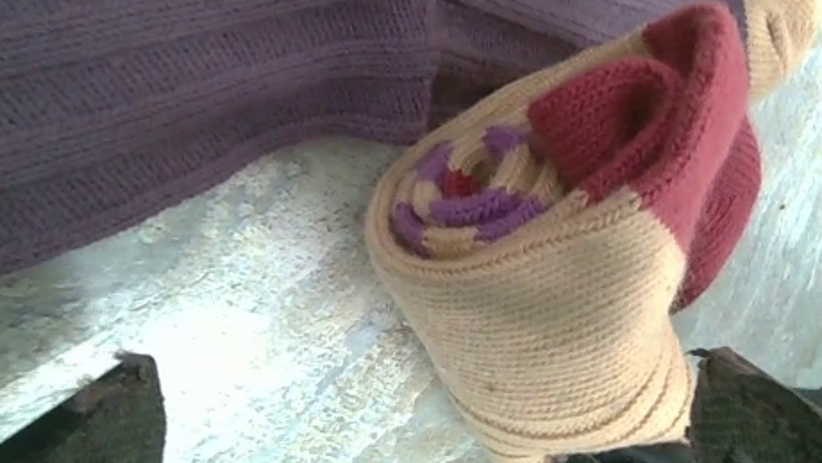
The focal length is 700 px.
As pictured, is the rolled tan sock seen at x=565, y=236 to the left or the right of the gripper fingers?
Right
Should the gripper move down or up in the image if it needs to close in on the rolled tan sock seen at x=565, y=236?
Up
